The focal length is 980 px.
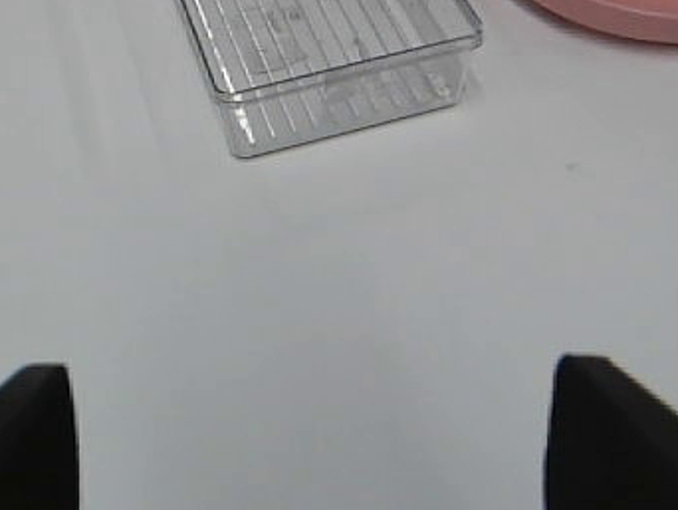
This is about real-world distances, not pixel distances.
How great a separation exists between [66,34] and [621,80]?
0.979 feet

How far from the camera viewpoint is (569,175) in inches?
18.46

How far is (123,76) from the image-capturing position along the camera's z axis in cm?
50.7

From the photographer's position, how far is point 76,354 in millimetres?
409

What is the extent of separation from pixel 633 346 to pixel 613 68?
168mm

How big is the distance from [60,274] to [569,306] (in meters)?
0.222

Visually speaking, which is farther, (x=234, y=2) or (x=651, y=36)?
(x=234, y=2)

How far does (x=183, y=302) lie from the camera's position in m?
0.425

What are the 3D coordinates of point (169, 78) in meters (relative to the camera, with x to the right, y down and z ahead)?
(-0.089, -0.093, 0.506)

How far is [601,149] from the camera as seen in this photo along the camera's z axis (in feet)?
1.573

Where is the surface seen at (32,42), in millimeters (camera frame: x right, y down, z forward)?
(-167, -115, 522)

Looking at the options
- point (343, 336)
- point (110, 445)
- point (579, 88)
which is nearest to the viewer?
point (110, 445)

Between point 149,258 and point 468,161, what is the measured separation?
15.9cm

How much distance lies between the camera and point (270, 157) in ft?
1.556

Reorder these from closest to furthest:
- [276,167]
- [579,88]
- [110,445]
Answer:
[110,445] < [276,167] < [579,88]

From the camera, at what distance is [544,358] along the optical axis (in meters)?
0.410

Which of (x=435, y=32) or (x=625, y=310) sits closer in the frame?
(x=625, y=310)

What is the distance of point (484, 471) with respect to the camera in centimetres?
38.2

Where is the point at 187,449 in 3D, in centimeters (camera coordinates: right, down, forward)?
(-5.9, 7.5, 38.5)

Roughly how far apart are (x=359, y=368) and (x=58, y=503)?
29.7 centimetres

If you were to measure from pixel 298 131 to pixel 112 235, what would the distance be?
0.332ft

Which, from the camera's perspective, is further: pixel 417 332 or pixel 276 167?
pixel 276 167

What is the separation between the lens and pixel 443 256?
0.440 meters
